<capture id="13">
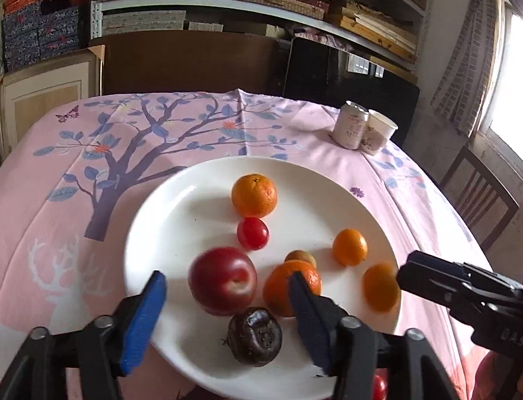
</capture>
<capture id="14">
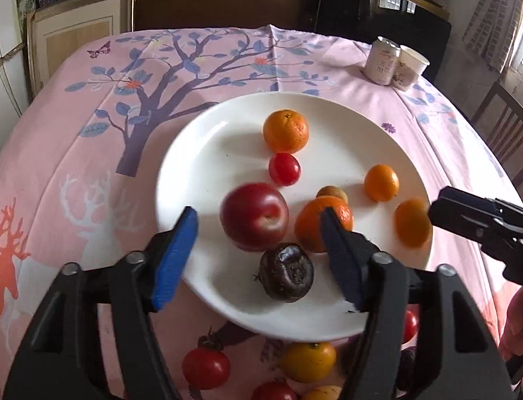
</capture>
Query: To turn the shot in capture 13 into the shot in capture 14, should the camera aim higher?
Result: No.
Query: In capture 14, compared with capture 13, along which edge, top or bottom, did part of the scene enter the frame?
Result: Bottom.
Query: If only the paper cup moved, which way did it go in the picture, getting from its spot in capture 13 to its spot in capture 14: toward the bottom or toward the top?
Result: Toward the top.
